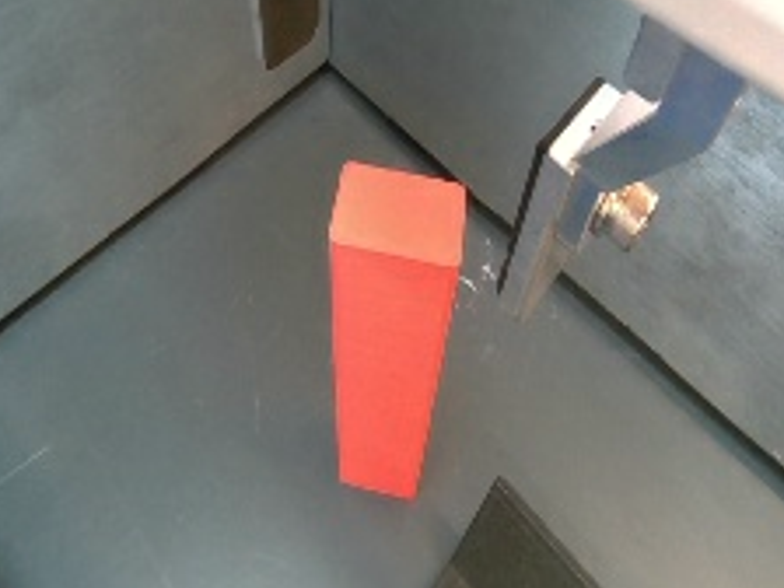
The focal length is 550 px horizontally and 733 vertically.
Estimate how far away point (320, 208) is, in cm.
37.1
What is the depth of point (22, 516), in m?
0.27
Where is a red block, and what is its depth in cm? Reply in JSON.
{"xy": [397, 239], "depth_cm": 16.6}
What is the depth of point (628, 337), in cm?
32.6
